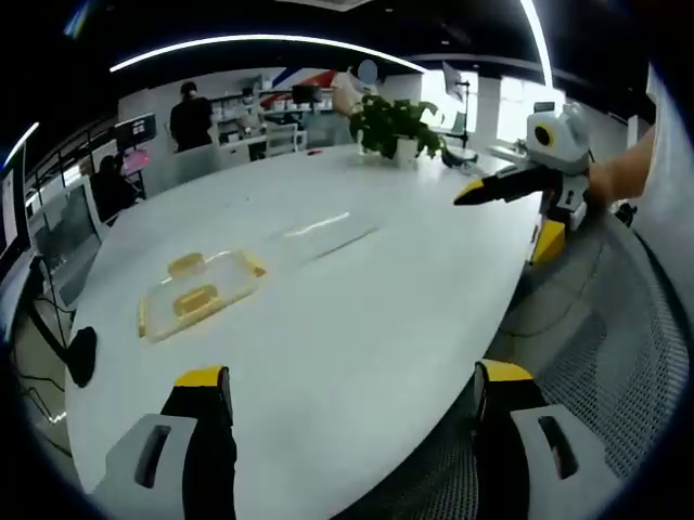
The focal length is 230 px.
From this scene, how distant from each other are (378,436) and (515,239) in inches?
17.22

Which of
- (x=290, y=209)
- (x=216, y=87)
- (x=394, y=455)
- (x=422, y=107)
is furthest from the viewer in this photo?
(x=216, y=87)

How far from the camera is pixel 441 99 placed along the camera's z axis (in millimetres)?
4146

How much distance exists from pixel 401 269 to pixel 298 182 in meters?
0.487

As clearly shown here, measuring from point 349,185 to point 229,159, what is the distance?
2.591 m

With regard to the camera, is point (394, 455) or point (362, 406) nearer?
point (394, 455)

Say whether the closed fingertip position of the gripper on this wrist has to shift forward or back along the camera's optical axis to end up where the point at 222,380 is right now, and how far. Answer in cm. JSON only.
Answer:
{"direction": "back", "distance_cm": 4.4}

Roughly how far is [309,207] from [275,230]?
0.370 feet

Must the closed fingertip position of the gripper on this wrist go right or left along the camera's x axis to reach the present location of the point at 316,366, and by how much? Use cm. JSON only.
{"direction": "left", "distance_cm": 3.1}

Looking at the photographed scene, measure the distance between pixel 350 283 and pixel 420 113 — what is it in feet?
2.458

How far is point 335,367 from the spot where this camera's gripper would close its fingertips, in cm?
8.4

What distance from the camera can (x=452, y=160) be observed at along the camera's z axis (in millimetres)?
865

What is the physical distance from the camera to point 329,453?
0.127m

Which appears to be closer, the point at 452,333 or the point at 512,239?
the point at 452,333

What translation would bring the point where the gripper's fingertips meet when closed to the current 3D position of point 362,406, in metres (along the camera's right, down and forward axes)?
(0.011, 0.068, 0.037)

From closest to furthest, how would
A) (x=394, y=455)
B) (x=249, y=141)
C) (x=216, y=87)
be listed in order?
(x=394, y=455), (x=249, y=141), (x=216, y=87)

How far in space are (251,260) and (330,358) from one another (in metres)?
0.206

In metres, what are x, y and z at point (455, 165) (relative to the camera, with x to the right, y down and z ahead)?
(0.447, -0.416, 0.861)

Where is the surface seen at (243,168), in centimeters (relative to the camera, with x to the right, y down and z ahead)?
(-52.0, -44.5, 94.8)

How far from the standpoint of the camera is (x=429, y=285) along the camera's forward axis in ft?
0.930

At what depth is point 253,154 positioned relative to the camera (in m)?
2.586

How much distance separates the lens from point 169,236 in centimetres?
41.3

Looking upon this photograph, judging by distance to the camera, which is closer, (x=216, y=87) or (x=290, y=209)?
(x=290, y=209)

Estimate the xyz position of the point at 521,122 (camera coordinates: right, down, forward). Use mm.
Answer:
(3621, -2978, 3250)

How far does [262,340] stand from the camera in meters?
0.215

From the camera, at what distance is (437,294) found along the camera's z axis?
269mm

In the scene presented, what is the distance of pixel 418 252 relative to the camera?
1.127ft
